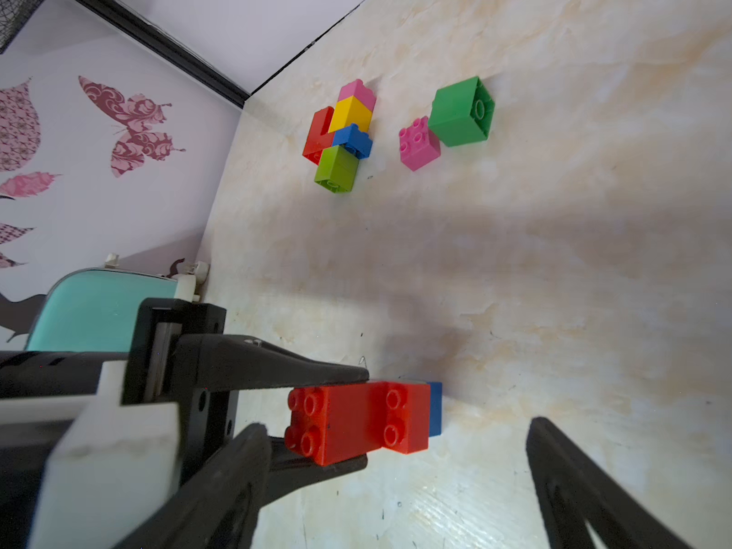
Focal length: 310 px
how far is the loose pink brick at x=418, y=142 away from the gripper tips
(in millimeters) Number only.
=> 230
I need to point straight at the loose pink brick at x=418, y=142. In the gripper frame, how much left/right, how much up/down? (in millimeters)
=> right by 16 and up by 56
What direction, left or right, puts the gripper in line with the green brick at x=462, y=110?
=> right
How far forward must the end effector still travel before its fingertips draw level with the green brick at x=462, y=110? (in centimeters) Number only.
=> 19.6
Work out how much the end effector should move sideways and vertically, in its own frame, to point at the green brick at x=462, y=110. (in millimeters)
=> right by 47 and up by 81
